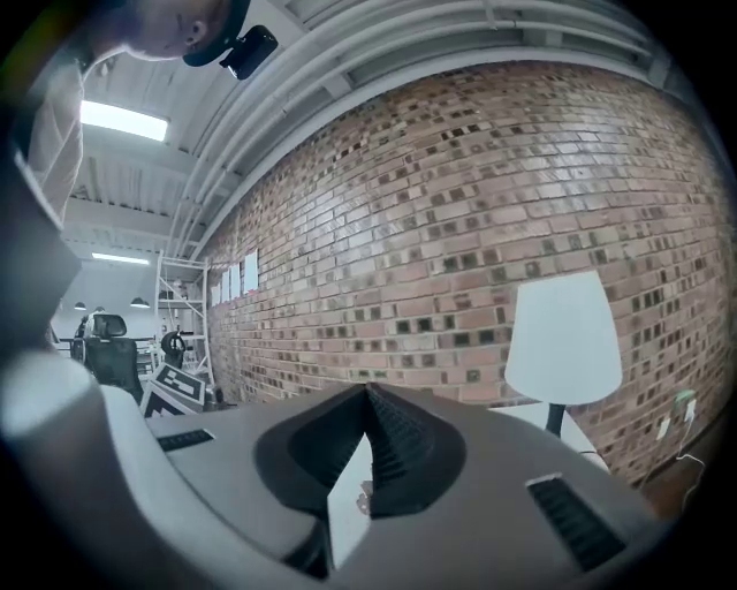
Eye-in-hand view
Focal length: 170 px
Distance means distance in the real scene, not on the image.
| the spot at (x=498, y=265)–the spot at (x=522, y=249) distance | 9.2 cm |
| the spot at (x=270, y=270)–the spot at (x=425, y=354) distance | 94.0 cm |
| the spot at (x=514, y=371)–the spot at (x=488, y=277) distance | 31.9 cm |
| the spot at (x=514, y=371)-the spot at (x=522, y=249) closer to camera | the spot at (x=514, y=371) |
| the spot at (x=488, y=277) depth estimate | 45.2 cm |
